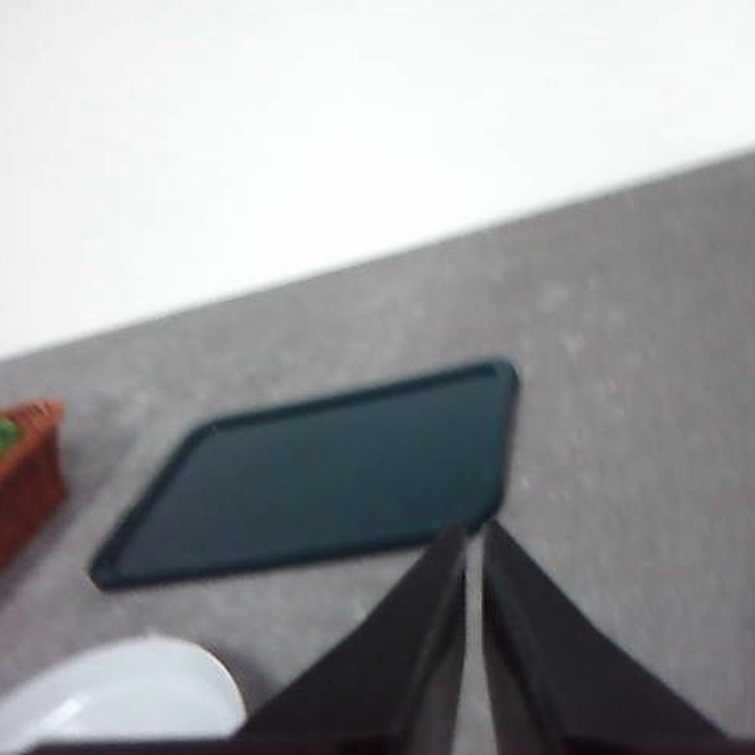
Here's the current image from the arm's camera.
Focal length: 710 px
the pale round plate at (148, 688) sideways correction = 15.5 centimetres to the left
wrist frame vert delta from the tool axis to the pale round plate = 19.2 centimetres down
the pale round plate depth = 34.2 centimetres
